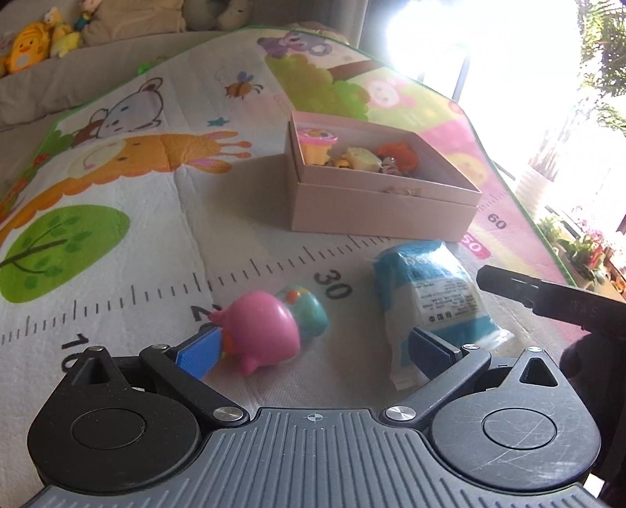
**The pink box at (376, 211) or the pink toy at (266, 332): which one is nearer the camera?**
The pink toy.

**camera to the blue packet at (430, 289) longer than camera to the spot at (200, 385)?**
Yes.

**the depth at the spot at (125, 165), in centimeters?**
32.2 centimeters.

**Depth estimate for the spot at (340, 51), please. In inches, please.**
21.3 inches.

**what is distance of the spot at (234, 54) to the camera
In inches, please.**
21.2 inches.

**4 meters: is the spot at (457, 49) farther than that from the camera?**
No.

